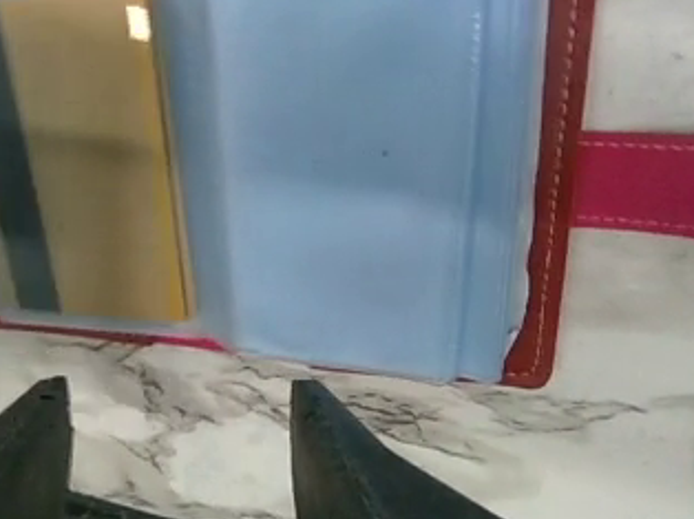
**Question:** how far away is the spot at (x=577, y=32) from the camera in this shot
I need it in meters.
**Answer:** 0.173 m.

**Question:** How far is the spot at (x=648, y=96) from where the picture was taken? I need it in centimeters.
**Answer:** 17.9 cm.

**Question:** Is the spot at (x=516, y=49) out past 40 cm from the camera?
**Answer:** No.

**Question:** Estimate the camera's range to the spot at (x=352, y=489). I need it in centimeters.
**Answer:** 9.5 cm.

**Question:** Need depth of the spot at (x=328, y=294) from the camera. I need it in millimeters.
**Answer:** 204 mm.

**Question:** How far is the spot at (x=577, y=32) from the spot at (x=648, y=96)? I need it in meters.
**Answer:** 0.020 m.

